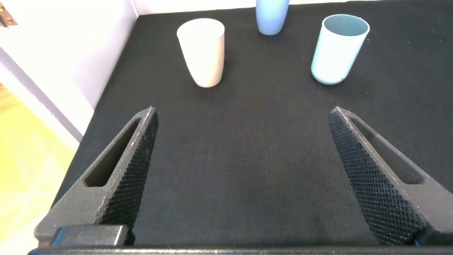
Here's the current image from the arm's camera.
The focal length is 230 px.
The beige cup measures 7.1 centimetres across.
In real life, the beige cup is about 11.6 centimetres long.
